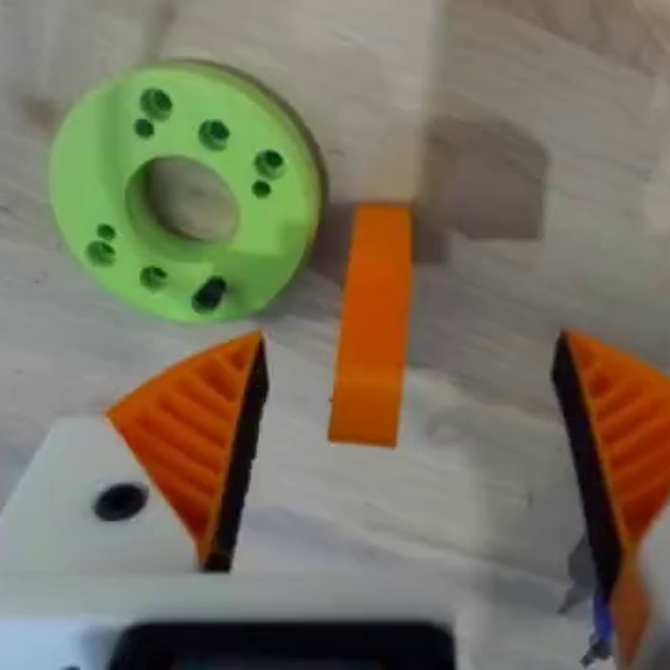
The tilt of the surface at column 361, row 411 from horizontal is 9 degrees.
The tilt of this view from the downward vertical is 30 degrees.
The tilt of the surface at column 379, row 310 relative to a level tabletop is 72 degrees.
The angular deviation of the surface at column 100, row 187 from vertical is 86 degrees.
